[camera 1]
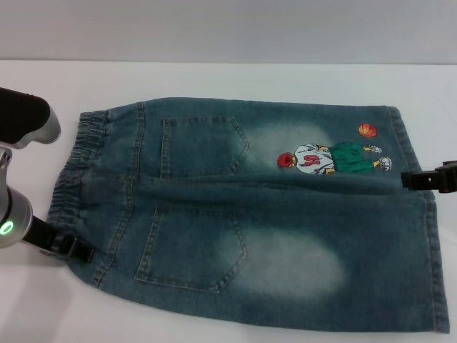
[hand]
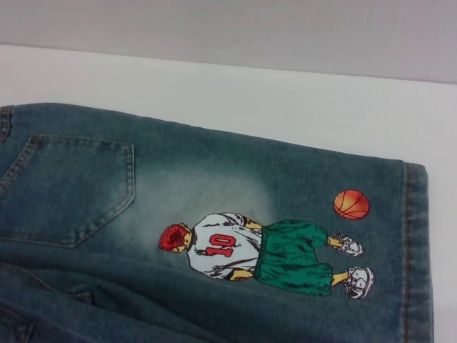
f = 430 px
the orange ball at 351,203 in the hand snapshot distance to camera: 0.349 m
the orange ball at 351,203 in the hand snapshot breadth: 0.027 m
